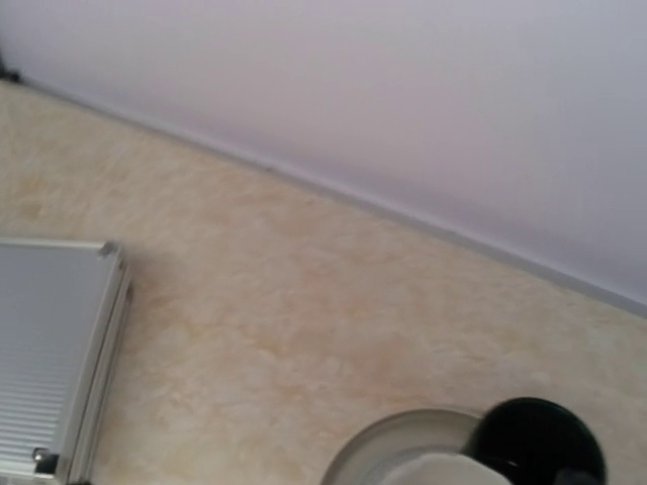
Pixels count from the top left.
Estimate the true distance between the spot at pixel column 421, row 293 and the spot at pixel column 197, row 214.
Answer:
They're about 9.8 inches apart.
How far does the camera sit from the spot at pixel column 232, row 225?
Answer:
That's 21.3 inches.
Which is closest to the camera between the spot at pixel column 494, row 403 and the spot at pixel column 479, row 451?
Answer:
Looks like the spot at pixel column 479, row 451.
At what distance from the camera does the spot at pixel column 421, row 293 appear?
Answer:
Approximately 19.6 inches.
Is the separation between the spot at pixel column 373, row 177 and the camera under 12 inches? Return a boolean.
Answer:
False
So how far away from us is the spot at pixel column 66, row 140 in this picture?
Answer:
The spot at pixel column 66, row 140 sits about 24.8 inches away.
